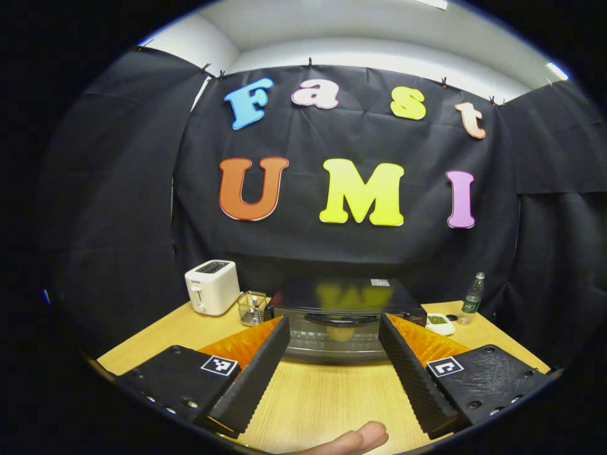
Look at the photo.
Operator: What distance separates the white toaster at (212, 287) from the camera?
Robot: About 21.1 inches.
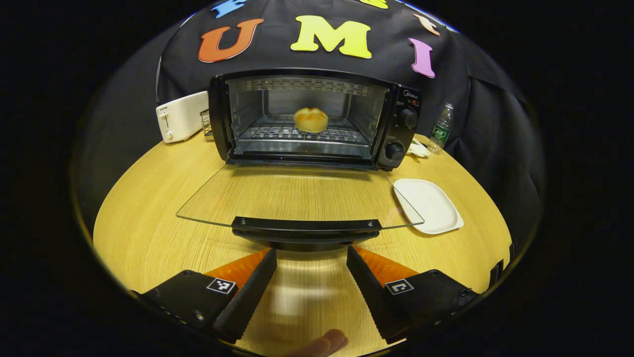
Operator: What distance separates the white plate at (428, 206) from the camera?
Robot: About 8.3 inches.
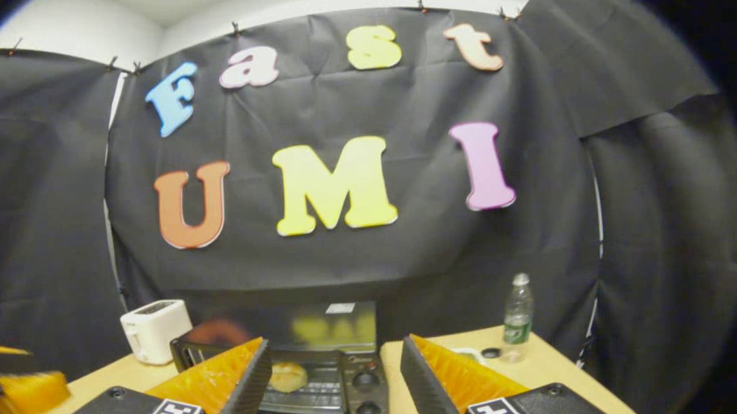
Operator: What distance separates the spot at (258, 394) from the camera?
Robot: About 3.8 inches.
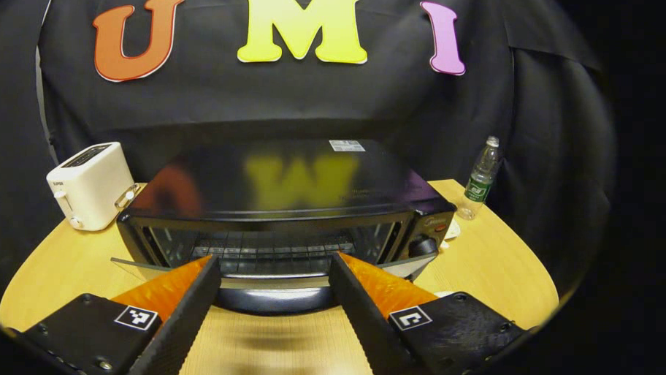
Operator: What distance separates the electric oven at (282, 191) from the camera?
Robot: About 8.1 inches.
